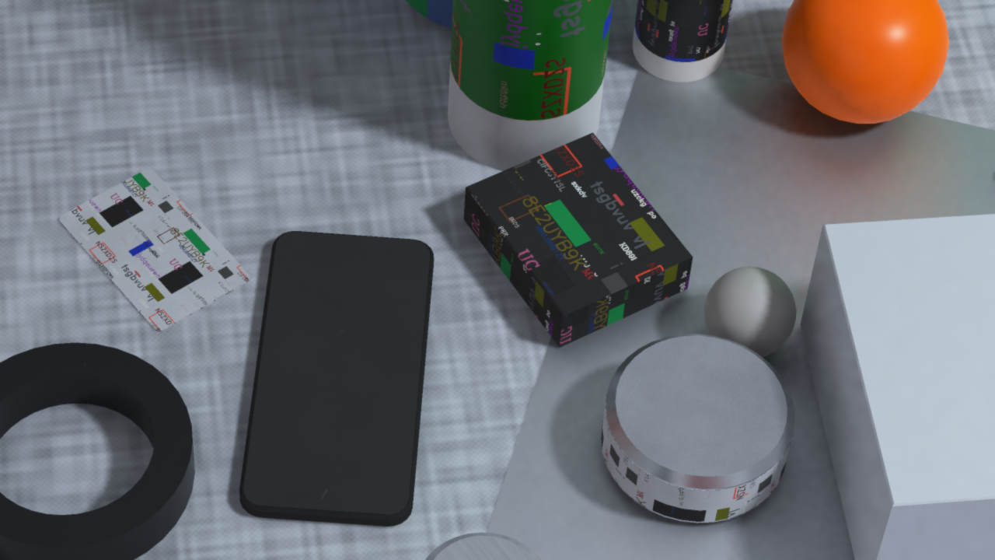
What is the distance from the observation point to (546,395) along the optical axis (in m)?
1.24

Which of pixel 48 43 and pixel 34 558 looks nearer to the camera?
pixel 34 558

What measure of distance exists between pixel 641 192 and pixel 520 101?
0.08 m

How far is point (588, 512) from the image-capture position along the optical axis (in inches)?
47.30

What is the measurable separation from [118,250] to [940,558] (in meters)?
0.41

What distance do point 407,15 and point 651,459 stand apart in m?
0.32

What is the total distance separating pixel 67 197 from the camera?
1300mm

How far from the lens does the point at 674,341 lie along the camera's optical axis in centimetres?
121.9

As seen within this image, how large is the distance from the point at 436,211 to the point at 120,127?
0.16 metres

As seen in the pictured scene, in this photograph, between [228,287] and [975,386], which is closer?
[975,386]

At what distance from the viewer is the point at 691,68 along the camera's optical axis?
4.453ft

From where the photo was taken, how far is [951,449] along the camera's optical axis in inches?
44.81

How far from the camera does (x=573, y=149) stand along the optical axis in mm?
1299

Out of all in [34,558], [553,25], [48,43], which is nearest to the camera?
[34,558]

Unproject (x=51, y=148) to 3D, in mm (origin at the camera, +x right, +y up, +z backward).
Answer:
(-219, 64, -1318)

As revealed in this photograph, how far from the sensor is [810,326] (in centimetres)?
125.0

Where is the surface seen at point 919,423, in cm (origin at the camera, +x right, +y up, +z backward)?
(18.0, -6.1, -114.6)
